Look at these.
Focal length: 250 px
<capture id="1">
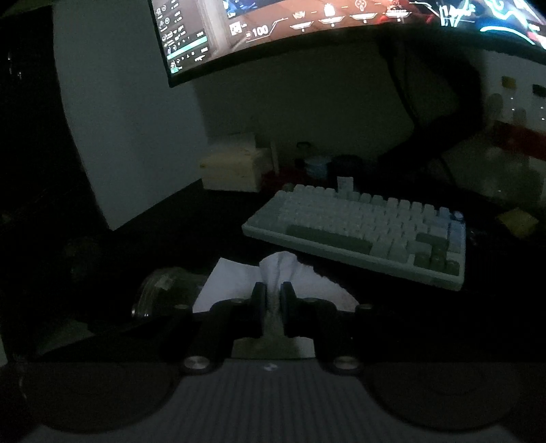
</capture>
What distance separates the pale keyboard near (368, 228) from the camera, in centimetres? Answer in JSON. {"estimate_cm": 31.1}
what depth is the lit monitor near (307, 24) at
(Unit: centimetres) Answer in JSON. {"estimate_cm": 20.5}
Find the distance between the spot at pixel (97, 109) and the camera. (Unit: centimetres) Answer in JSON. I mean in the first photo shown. {"estimate_cm": 82.2}
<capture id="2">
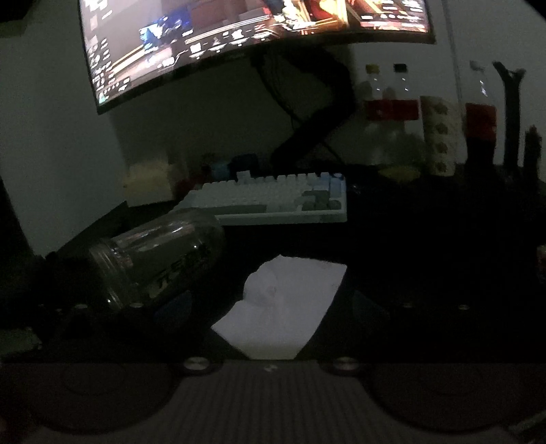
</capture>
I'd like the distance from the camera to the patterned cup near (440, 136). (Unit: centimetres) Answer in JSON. {"estimate_cm": 37.7}
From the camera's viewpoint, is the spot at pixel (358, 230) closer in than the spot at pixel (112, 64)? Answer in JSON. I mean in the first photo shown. {"estimate": true}
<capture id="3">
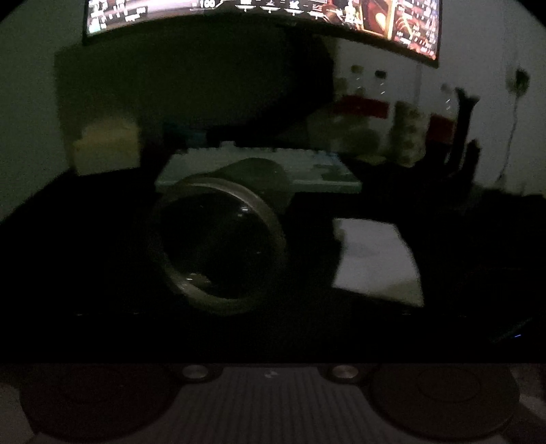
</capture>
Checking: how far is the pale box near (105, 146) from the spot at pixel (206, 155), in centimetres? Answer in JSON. {"estimate_cm": 21.3}
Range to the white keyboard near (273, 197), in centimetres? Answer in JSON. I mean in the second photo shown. {"estimate_cm": 40.7}
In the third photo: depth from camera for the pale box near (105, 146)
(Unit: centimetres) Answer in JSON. {"estimate_cm": 39.5}
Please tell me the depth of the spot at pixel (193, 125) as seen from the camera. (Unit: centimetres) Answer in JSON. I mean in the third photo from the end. {"estimate_cm": 73.5}
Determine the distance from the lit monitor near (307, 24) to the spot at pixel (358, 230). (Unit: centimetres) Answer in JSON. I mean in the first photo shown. {"estimate_cm": 25.7}
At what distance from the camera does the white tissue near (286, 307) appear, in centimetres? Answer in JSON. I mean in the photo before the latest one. {"estimate_cm": 21.9}
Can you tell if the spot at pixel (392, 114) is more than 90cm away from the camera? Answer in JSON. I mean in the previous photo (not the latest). {"estimate": false}
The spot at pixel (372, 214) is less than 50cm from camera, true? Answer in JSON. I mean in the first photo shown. {"estimate": true}
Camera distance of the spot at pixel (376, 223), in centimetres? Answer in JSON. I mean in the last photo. {"estimate_cm": 29.8}
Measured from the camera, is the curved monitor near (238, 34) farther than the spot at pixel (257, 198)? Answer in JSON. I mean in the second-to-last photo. {"estimate": false}
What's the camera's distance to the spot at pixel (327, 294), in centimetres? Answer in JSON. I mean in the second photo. {"estimate_cm": 22.9}
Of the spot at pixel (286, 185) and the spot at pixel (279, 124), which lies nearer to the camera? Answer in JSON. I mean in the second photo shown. {"estimate": "spot at pixel (286, 185)"}
